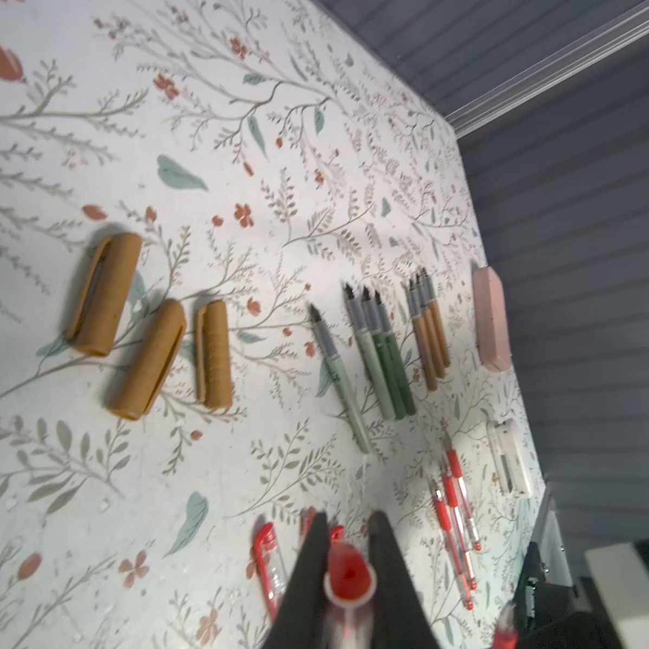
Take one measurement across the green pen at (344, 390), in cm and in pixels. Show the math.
Physical size ≈ 12.1 cm
Edge pixels: (311, 304), (368, 453)
Size in the image = sqrt((368 - 311)^2 + (453 - 304)^2) = 160 px
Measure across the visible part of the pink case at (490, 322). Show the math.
Physical size ≈ 16.6 cm
Edge pixels: (484, 267), (496, 371)
Size in the image = sqrt((496 - 484)^2 + (371 - 267)^2) = 105 px
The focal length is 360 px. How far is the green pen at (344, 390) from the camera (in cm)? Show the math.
Depth = focal length * physical size / size in the image = 360 * 12.1 / 160 = 27.2 cm
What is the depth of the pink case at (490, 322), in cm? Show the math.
Depth = focal length * physical size / size in the image = 360 * 16.6 / 105 = 56.9 cm
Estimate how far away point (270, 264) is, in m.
0.26
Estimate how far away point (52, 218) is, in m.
0.16
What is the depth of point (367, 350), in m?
0.32
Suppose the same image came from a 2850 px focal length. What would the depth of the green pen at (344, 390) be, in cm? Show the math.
Depth = focal length * physical size / size in the image = 2850 * 12.1 / 160 = 215.5 cm
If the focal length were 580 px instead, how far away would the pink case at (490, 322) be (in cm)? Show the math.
Depth = focal length * physical size / size in the image = 580 * 16.6 / 105 = 91.7 cm
